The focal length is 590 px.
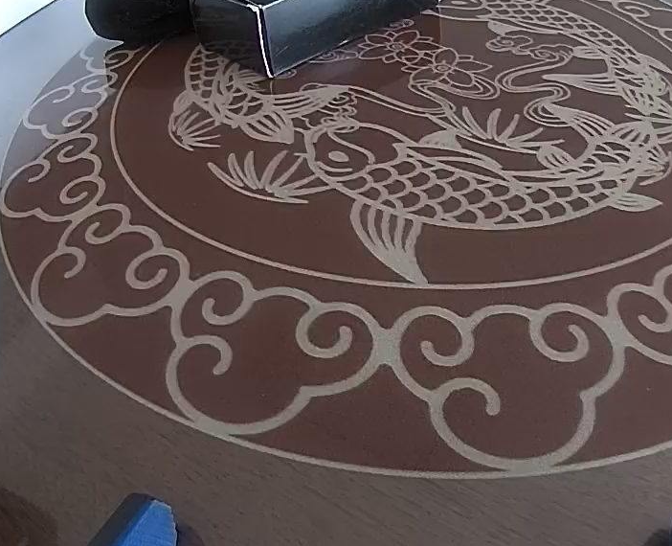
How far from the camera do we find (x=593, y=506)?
0.107 meters

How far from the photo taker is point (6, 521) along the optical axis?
0.119m

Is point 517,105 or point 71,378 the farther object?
point 517,105

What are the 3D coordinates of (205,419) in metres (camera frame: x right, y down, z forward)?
(-0.031, 0.033, 0.132)

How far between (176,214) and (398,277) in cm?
7.5

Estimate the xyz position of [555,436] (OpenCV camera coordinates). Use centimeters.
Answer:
(4.8, 3.5, 11.9)

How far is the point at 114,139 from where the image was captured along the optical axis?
8.56 inches

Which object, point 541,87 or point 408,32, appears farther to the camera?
point 408,32

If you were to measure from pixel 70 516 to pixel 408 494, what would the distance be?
78 mm

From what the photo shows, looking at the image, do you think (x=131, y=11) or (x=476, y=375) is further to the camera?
(x=131, y=11)

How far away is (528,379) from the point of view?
12.9 cm

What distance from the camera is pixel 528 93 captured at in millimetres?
208

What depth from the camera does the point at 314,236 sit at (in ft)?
0.548

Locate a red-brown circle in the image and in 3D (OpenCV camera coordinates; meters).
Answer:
[429, 346], at (0.022, 0.017, 0.138)

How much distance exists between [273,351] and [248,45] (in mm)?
140

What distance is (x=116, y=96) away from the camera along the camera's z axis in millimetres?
242

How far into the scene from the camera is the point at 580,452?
0.377ft

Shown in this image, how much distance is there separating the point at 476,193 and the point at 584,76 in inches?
3.64
